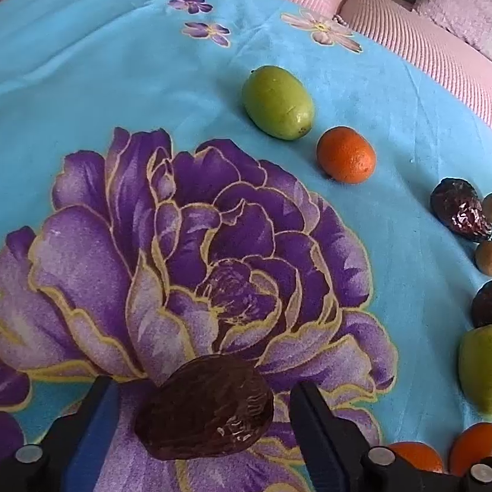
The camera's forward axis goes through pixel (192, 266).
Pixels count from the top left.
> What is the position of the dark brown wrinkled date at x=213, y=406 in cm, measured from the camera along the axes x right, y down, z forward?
[0.3, 3.4, 10.2]
